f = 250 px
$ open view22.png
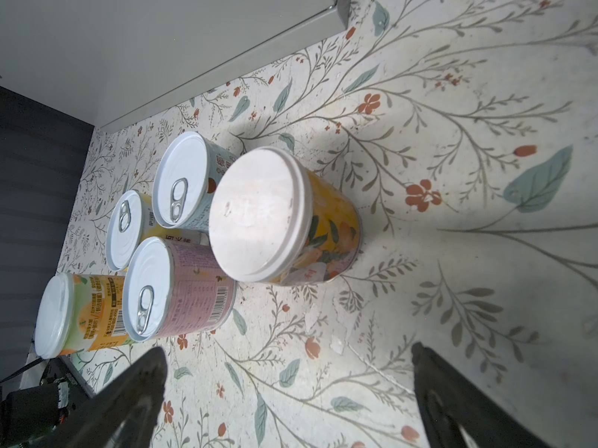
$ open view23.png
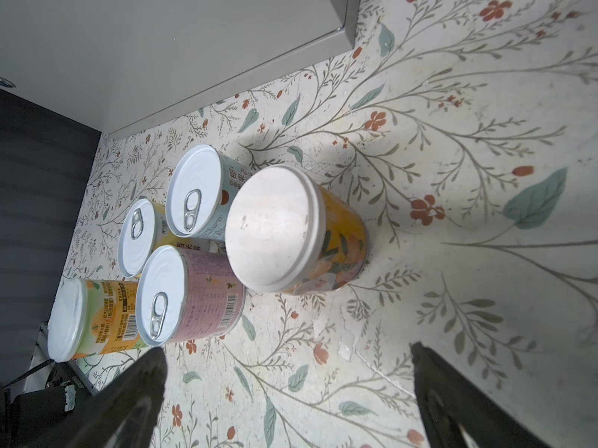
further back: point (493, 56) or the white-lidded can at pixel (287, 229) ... point (493, 56)
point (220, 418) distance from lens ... 22 cm
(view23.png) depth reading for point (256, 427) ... 20 cm
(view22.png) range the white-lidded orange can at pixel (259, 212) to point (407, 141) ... 11 cm
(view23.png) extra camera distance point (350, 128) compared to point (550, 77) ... 7 cm
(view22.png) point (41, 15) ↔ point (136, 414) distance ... 35 cm
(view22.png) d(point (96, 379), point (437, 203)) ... 47 cm
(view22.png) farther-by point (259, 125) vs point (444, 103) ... 9 cm
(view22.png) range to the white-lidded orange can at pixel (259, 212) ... 12 cm
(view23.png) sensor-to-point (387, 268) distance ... 17 cm
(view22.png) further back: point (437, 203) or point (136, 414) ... point (437, 203)
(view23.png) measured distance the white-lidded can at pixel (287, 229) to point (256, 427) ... 17 cm
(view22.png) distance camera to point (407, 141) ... 16 cm
